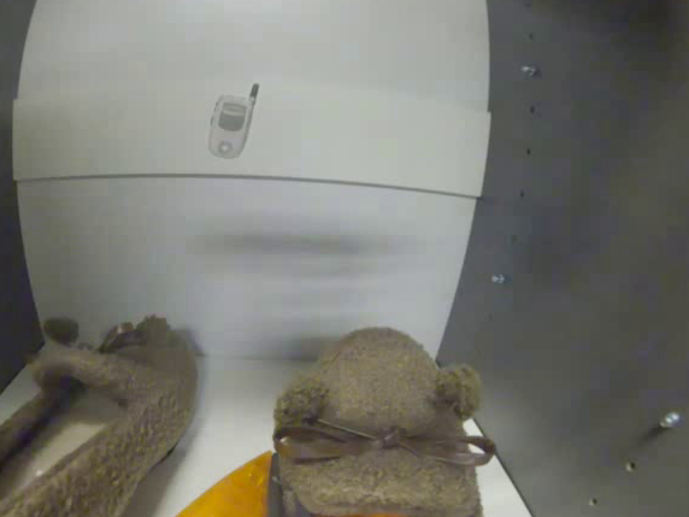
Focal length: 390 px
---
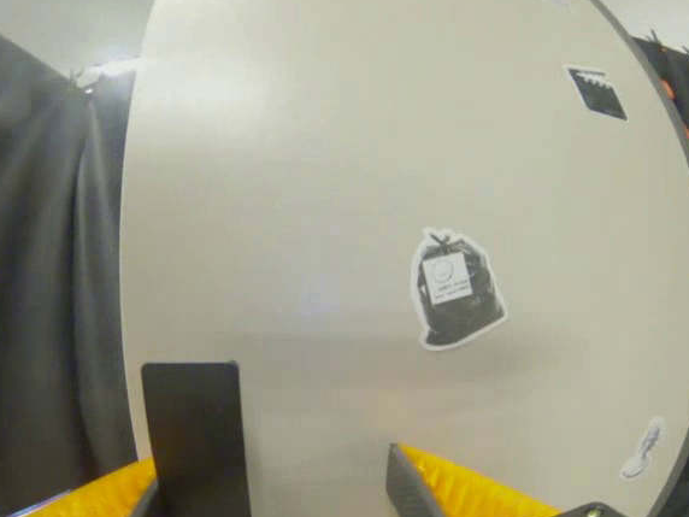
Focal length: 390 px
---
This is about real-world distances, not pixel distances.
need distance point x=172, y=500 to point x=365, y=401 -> 3.2 in
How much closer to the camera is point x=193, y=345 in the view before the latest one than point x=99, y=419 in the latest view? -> 12.7 in
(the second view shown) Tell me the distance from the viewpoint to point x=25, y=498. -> 16.9 in
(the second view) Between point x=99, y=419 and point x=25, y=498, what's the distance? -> 10.7 in
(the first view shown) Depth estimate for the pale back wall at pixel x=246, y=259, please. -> 10.4 in
